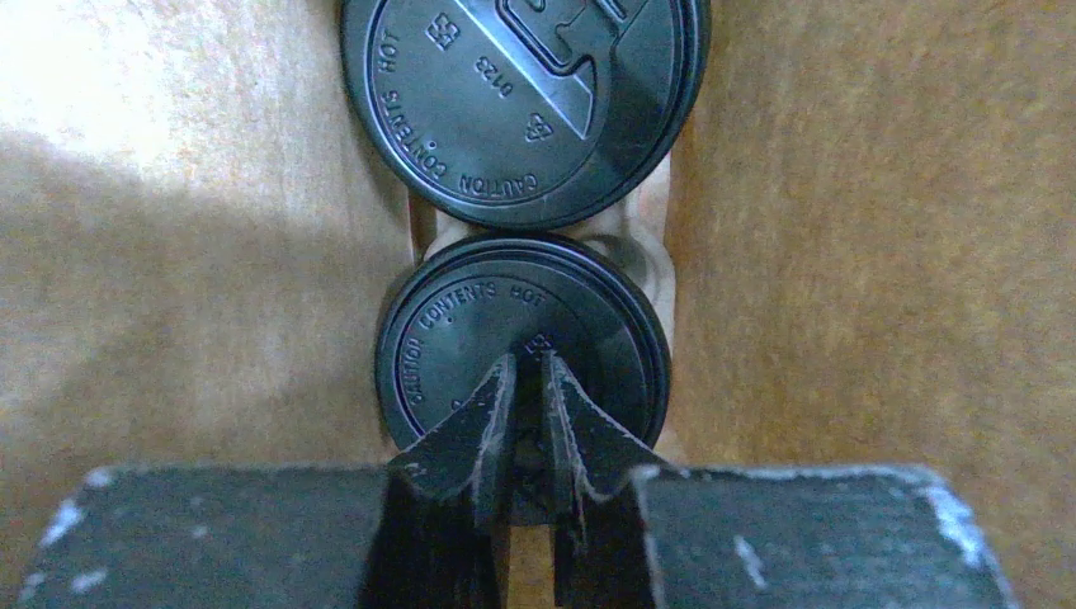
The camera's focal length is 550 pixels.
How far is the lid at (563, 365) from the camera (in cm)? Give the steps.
Real size ≈ 8.4 cm
Edge pixels: (387, 315), (668, 395)
Size in the image = √((668 - 387)² + (395 - 315)²) = 292 px
Depth = focal length × real size / size in the image = 550 × 8.4 / 292 = 15.8 cm
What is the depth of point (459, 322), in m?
0.154
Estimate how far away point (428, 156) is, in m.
0.147
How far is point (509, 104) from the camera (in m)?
0.139
